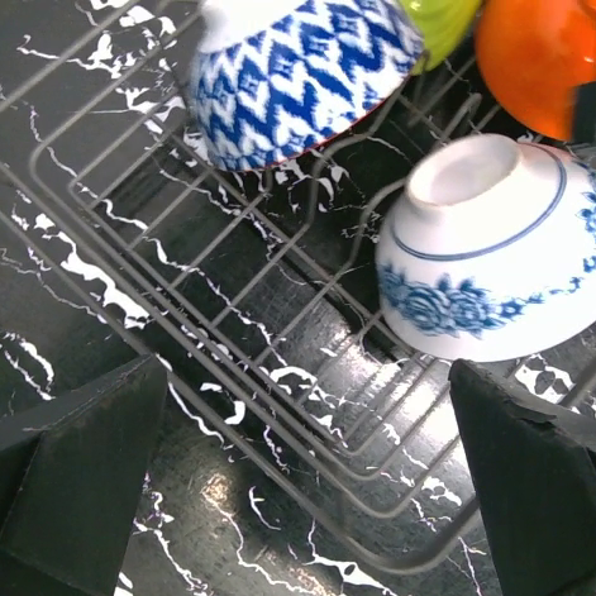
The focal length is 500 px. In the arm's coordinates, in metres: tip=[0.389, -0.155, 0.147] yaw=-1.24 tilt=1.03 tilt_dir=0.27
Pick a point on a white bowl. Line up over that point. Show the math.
White bowl: pixel (506, 252)
Where the gripper would land: (287, 380)
Gap right in the picture ≈ 0.079 m
Gap up in the picture ≈ 0.047 m
Picture right, in the arm's axes = (cos(yaw), sin(yaw)) = (cos(-1.24), sin(-1.24)) = (0.325, -0.946)
Picture up, in the arm's axes = (-sin(yaw), cos(yaw)) = (0.946, 0.325)
Move = gap right × picture right + gap up × picture up = 0.079 × (0.325, -0.946) + 0.047 × (0.946, 0.325) = (0.070, -0.059) m
New position = tip + move = (0.389, -0.155) + (0.070, -0.059) = (0.459, -0.214) m
Distance to move = √(0.070² + (-0.059)²) = 0.092 m
Lined up before the move (within 0.02 m)? 0.092 ≥ 0.02, so no
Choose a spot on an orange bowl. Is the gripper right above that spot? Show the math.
Orange bowl: pixel (539, 47)
Where the gripper would land: (287, 380)
Gap right in the picture ≈ 0.128 m
Gap up in the picture ≈ 0.176 m
Picture right, in the arm's axes = (cos(yaw), sin(yaw)) = (cos(-1.24), sin(-1.24)) = (0.325, -0.946)
Picture up, in the arm's axes = (-sin(yaw), cos(yaw)) = (0.946, 0.325)
Move = gap right × picture right + gap up × picture up = 0.128 × (0.325, -0.946) + 0.176 × (0.946, 0.325) = (0.208, -0.064) m
New position = tip + move = (0.389, -0.155) + (0.208, -0.064) = (0.597, -0.219) m
Distance to move = √(0.208² + (-0.064)²) = 0.218 m
Lined up (within 0.02 m)? 0.218 ≥ 0.02, so no
